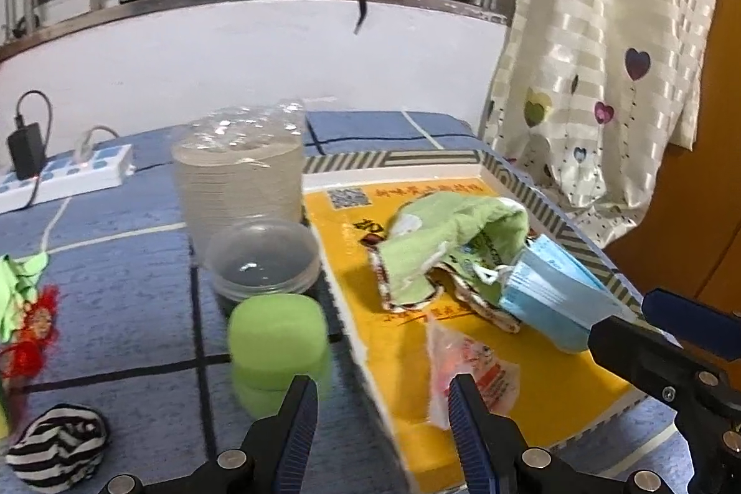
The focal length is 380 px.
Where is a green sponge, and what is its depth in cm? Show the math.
Location: (278, 337)
Endpoints: (230, 359), (329, 348)
Size in pixels = √((329 - 230)² + (359 - 348)²) = 100 px
Actual size ≈ 4.7 cm
Depth = focal length · actual size / size in pixels = 380 · 4.7 / 100 = 17.9 cm
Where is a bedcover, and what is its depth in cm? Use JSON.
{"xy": [132, 299], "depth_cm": 25.1}
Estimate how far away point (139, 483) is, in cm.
6.5
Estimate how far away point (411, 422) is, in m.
0.212
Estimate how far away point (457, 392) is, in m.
0.110
